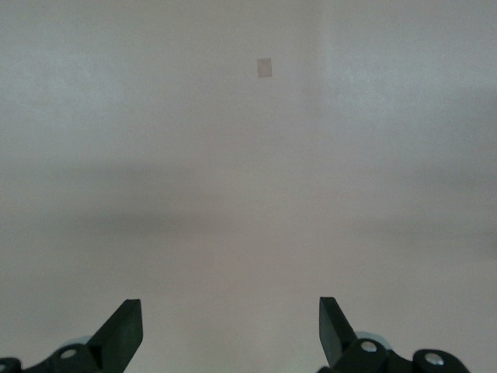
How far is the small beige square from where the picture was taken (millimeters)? about 497 mm
